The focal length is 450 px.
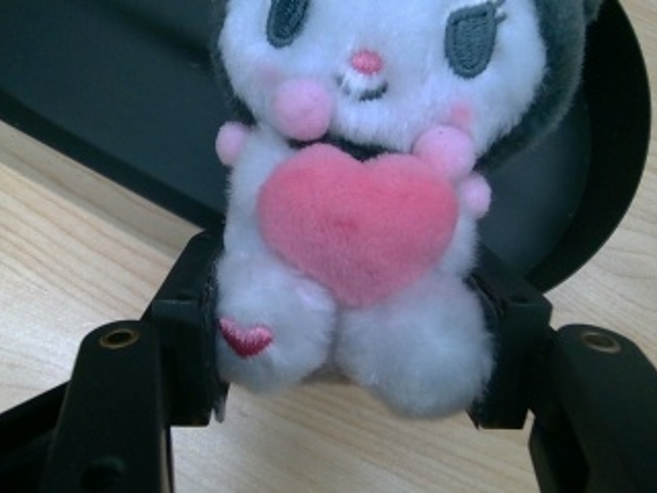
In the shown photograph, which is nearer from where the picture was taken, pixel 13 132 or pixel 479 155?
pixel 479 155

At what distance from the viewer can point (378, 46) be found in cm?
6.6

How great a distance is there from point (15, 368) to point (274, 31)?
0.162 metres

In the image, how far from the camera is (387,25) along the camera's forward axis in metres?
0.065

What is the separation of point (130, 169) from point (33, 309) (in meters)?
0.065

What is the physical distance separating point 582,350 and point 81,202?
0.562 feet

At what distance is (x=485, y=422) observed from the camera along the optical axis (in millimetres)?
81

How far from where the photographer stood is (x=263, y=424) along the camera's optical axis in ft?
0.537

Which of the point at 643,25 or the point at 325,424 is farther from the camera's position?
the point at 643,25

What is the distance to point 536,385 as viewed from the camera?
7.7 cm

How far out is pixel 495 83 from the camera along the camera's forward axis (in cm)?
6.8

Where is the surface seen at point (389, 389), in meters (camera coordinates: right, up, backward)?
(0.009, -0.022, -0.069)

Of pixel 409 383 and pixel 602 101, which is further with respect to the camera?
pixel 602 101

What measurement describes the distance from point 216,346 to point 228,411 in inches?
3.85

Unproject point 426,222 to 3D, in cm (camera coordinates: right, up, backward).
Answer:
(1.4, 0.3, -6.5)

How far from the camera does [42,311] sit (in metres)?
0.162

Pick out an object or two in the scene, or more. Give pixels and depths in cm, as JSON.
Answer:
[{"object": "black tray", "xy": [64, 93], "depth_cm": 17.2}, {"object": "plush toy", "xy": [364, 196], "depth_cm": 6.3}]

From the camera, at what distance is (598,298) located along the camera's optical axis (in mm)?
182
